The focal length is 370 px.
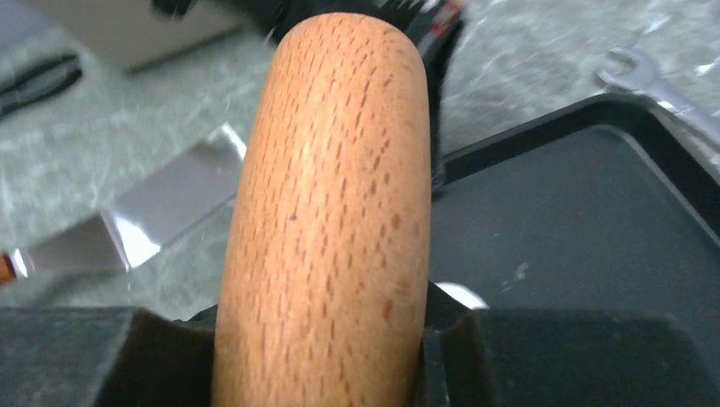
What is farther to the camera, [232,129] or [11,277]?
[232,129]

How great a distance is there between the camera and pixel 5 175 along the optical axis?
0.354 m

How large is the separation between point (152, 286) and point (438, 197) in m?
0.239

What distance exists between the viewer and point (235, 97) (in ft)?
1.177

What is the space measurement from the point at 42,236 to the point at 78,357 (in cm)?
39.1

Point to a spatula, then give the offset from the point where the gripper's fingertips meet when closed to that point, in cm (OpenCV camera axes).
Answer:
(144, 229), offset (-18.4, 0.5, 16.3)

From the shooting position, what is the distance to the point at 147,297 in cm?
28.8

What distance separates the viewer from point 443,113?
0.326 m

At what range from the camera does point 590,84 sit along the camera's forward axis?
12.65 inches

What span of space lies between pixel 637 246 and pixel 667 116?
0.119m

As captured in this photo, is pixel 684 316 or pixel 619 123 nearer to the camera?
pixel 684 316

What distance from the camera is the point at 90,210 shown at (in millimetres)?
326

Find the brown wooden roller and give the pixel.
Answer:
(331, 195)

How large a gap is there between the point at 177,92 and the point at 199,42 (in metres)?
0.061

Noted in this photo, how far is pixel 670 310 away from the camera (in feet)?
0.799

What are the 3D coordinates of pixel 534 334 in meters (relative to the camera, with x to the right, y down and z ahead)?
(0.015, 0.012, 0.032)

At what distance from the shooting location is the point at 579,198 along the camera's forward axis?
0.281 metres

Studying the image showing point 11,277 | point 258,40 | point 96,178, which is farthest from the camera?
point 258,40

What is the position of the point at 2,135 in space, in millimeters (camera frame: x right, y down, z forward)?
(-373, -68, 374)

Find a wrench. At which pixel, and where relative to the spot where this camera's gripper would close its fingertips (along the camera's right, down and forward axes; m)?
(654, 80), offset (0.248, -0.121, 0.158)
